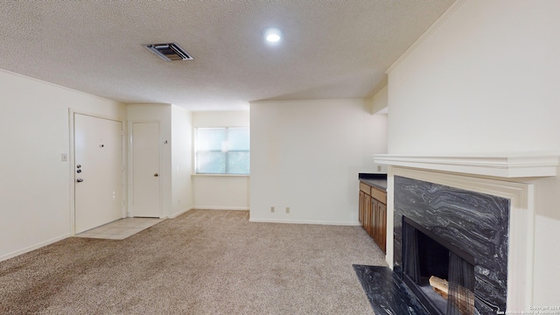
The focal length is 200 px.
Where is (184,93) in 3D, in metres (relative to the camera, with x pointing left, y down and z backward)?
(1.70, -1.14, -3.56)

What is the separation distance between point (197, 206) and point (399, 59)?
515 cm

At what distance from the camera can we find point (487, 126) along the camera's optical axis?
1.21m

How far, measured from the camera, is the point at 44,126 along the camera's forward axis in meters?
3.05

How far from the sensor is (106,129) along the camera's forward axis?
4.05 metres

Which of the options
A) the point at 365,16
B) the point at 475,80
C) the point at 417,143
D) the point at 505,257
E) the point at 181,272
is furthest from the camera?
the point at 181,272

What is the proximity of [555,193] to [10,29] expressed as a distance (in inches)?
150

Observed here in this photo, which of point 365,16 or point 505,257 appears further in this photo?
point 365,16

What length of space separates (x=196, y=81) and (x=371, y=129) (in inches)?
128

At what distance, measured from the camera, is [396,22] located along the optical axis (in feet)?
5.47

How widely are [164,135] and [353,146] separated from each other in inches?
159

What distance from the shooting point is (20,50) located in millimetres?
2088

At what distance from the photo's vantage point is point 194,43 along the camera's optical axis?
1.96 m

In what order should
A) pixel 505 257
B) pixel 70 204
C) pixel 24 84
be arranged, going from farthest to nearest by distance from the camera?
pixel 70 204, pixel 24 84, pixel 505 257

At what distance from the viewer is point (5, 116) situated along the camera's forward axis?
8.71 feet

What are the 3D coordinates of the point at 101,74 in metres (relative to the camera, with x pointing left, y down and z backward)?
(2.44, -1.13, -2.73)

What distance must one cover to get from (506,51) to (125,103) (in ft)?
18.8

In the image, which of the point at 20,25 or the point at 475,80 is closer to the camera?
the point at 475,80

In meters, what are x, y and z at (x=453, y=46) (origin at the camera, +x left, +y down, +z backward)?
(-1.29, -0.82, -1.49)

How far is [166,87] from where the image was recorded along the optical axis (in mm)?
3236

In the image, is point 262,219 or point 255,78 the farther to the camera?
point 262,219

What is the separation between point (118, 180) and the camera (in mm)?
4316

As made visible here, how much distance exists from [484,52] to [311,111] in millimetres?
2924
